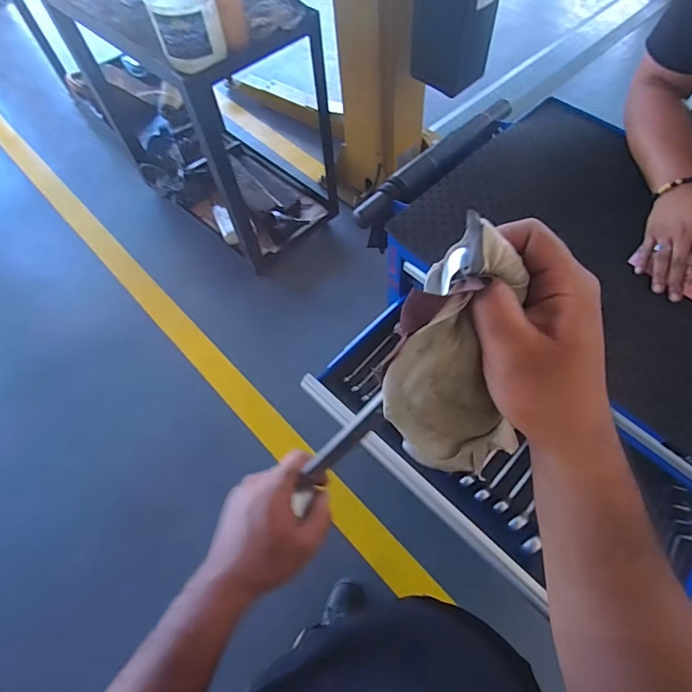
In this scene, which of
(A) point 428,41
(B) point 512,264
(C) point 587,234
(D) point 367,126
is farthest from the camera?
(D) point 367,126

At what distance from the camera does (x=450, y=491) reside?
67.8cm

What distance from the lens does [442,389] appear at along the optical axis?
25.0 centimetres

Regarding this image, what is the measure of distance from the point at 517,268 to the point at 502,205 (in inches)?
22.28

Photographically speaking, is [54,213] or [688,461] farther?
[54,213]

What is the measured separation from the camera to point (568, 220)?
2.310 ft

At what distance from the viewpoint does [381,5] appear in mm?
1379

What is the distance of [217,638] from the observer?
38.5 centimetres

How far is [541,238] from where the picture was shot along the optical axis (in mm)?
225

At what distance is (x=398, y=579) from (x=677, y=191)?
3.894ft

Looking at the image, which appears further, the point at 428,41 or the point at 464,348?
the point at 428,41

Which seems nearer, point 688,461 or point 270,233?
point 688,461

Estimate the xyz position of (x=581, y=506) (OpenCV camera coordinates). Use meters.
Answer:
(0.130, 0.088, 0.244)

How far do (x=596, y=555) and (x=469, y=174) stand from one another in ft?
2.120

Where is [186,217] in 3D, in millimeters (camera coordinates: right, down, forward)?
(-725, -590, 2115)

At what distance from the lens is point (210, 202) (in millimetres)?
2128

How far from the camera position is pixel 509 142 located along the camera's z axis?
0.768 metres

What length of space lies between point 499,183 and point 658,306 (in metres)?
0.317

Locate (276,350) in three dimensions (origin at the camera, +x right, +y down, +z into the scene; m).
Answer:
(-0.300, 0.018, 2.006)

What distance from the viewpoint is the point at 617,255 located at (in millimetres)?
657

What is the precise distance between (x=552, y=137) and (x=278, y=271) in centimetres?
137.3

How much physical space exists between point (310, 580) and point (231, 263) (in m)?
1.252

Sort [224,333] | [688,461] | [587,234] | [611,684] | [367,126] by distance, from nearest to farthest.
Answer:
[611,684], [688,461], [587,234], [367,126], [224,333]
